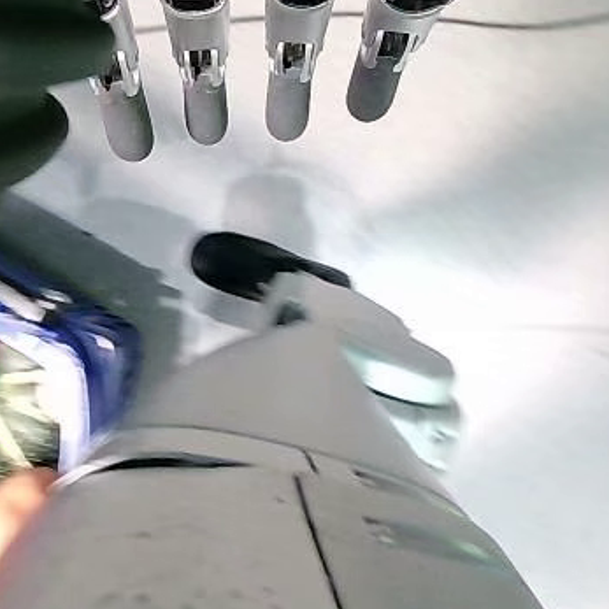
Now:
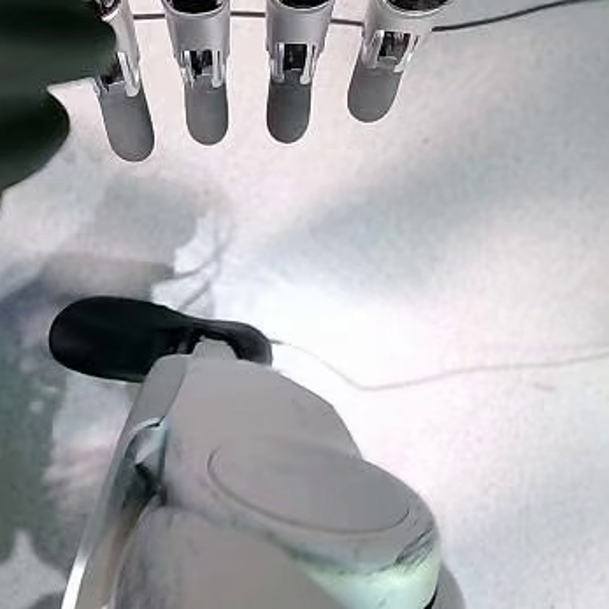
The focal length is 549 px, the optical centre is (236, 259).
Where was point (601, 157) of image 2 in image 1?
out of view
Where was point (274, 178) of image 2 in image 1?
[376, 153]
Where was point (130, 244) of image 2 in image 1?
[253, 201]
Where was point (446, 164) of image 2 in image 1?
[536, 149]
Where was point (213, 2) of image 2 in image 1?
on the gripper
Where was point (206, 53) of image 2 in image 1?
on the gripper
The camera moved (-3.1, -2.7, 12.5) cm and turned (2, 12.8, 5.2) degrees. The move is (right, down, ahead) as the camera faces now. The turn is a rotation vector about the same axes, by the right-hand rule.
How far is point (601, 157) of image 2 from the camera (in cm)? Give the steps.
In image 1: out of view, so can't triangulate
Estimated depth ≈ 54.8 cm
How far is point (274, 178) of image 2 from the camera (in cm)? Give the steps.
In image 1: (376, 153)
Lens distortion: small
Without the rotation = (376, 153) rotated by (-2, -12.8, -5.2) degrees = (241, 169)
Parallax in x = 241 − 274 = -33 px
Pixels from centre = 241 − 236 = 5 px
Depth = (focal length × move right − pixels from centre × move ahead) ÷ parallax = (549 × (-3.1) − 5 × 12.5) ÷ (-33) = (-1701.9 − 62.5) ÷ (-33) = -1764.4 ÷ (-33) = 53.5 cm
